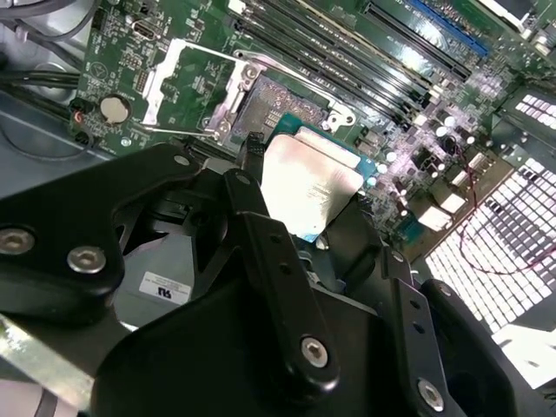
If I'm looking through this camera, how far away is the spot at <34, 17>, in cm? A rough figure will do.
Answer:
Around 24 centimetres.
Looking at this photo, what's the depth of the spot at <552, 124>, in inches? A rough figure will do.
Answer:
Close to 9 inches.
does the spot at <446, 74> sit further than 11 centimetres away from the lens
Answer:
Yes
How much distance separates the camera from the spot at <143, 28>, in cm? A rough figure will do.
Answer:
The camera is 22 centimetres from the spot at <143, 28>.
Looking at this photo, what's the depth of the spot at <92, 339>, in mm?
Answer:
Maybe 59 millimetres.
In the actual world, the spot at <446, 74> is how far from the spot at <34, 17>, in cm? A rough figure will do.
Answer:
It's about 30 centimetres.
